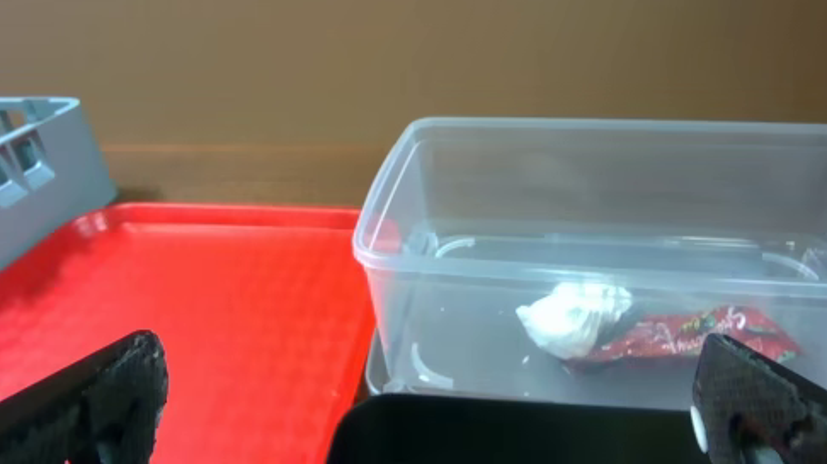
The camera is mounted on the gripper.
Prompt: Given the gripper's current pointing direction, how far ahead of the fingertips is the tissue seen at (576,318), in mm? A rough figure will do. Answer in JSON.
Response: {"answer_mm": 142}

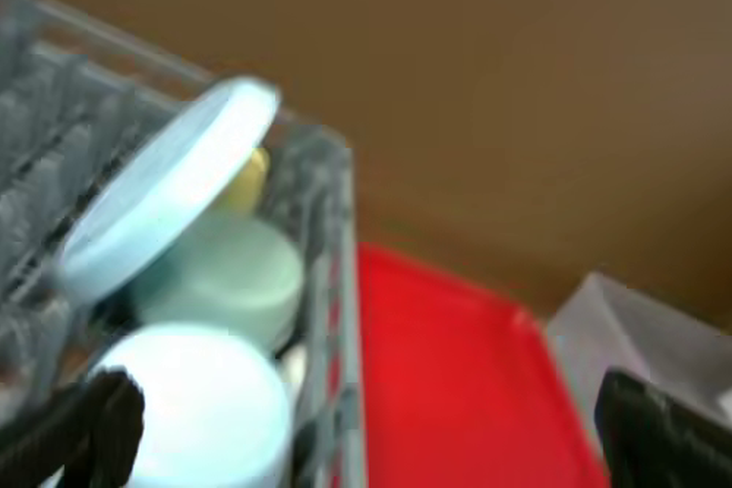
Prompt: Given the gripper's current pointing direction, how far ahead of the fingertips is the plate seen at (172,180), in mm? A rough figure will do. Answer in JSON.
Response: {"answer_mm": 152}

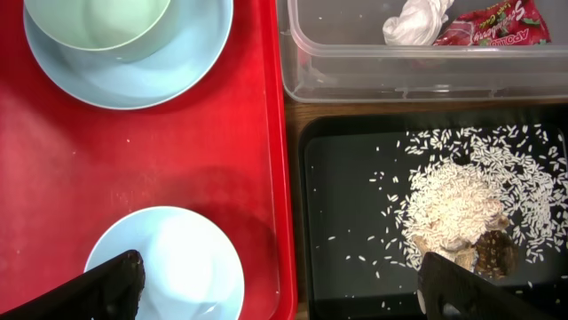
Prompt: Given the gripper's current pointing direction, how far ahead of the fingertips is the black tray seen at (356,204), in mm? A rough figure will do. Answer in JSON.
Response: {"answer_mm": 149}

